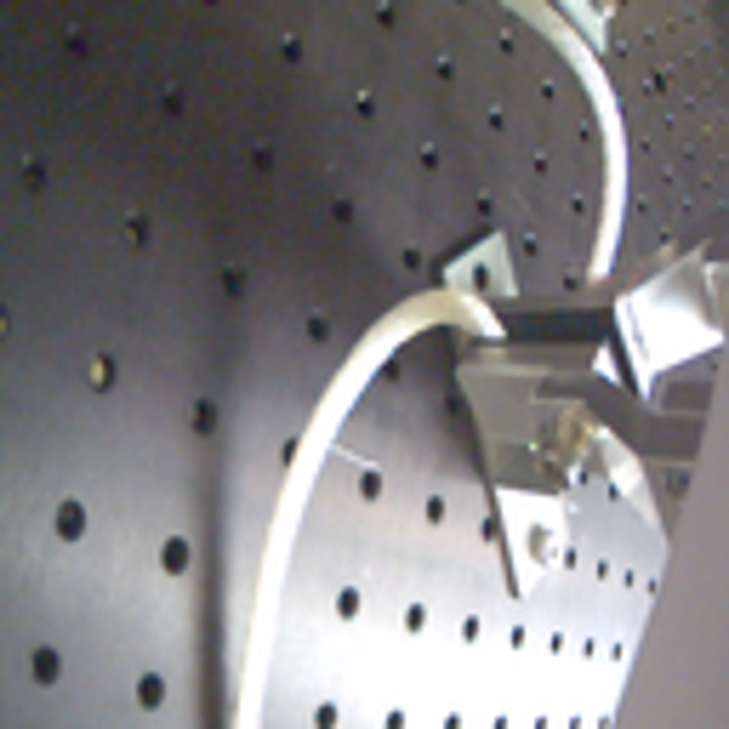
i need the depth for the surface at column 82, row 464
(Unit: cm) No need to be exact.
11 cm

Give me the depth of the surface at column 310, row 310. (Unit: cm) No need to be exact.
15 cm

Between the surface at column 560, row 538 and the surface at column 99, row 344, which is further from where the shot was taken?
the surface at column 560, row 538

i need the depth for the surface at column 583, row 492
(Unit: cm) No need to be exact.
21 cm

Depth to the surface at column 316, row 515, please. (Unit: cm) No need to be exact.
15 cm

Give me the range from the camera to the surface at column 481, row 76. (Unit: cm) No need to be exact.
19 cm

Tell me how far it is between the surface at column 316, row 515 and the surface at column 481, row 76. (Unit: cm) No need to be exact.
12 cm

